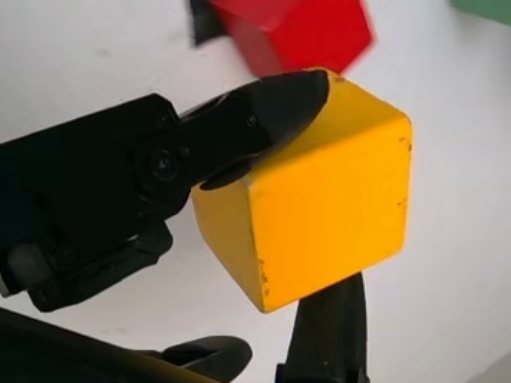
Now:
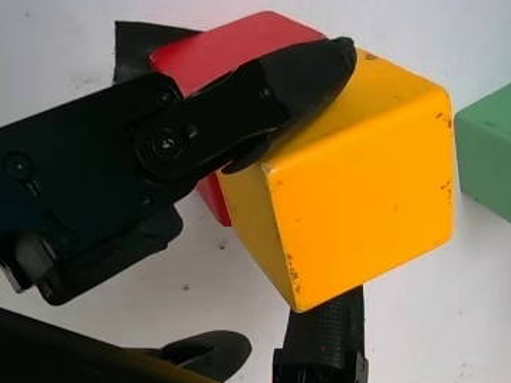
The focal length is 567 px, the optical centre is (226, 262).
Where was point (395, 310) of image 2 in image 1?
[424, 123]
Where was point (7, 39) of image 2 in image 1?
[117, 28]
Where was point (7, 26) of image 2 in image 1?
[115, 19]
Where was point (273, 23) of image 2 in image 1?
out of view
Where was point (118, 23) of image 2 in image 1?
out of view
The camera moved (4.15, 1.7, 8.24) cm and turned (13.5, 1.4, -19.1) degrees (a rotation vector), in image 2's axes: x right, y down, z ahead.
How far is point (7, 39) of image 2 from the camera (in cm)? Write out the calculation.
Match in image 1: (117, 28)
Lens distortion: small
Without the rotation = (117, 28) rotated by (-13.5, -1.4, 19.1) degrees = (167, 147)
Disparity in x = 167 - 7 = 160 px
Pixels from centre = 167 - 226 = -59 px
Depth = (focal length * move right - pixels from centre * move ahead) / disparity = (567 * 4.15 - (-59) * 8.24) / 160 = (2353.05 - (-486.16)) / 160 = 2839.21 / 160 = 17.7 cm
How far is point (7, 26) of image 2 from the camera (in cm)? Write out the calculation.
Match in image 1: (115, 19)
Lens distortion: small
Without the rotation = (115, 19) rotated by (-13.5, -1.4, 19.1) degrees = (168, 140)
Disparity in x = 168 - 7 = 161 px
Pixels from centre = 168 - 226 = -58 px
Depth = (focal length * move right - pixels from centre * move ahead) / disparity = (567 * 4.15 - (-58) * 8.24) / 161 = (2353.05 - (-477.92)) / 161 = 2830.97 / 161 = 17.6 cm
